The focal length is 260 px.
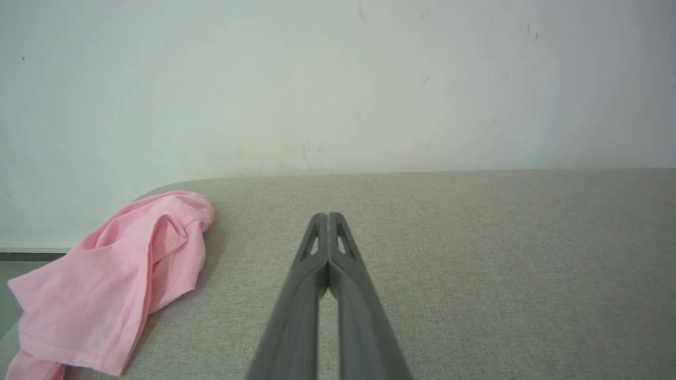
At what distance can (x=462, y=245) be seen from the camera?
0.922 ft

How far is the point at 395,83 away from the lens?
490 millimetres

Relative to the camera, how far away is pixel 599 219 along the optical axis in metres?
0.310

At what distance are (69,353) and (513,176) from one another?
565 mm

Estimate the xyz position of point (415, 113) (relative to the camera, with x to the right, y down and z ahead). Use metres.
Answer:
(0.160, -0.141, 0.522)

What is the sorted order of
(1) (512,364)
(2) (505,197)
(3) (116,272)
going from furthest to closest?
(2) (505,197), (3) (116,272), (1) (512,364)

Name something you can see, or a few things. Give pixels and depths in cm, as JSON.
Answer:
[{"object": "garment", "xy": [111, 285], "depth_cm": 22.2}]

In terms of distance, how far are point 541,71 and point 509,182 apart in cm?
24.4

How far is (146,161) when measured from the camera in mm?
605

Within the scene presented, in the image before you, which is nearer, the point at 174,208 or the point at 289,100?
the point at 174,208

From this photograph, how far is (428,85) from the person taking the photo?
1.608 ft

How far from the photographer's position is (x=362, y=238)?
29.8 cm

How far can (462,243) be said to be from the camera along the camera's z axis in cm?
28.4

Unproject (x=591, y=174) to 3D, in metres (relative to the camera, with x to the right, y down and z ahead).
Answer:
(0.422, -0.015, 0.415)

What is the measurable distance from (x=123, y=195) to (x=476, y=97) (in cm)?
86.1

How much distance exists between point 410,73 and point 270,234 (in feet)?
1.240

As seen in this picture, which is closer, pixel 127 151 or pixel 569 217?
pixel 569 217

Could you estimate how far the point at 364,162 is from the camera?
589 mm
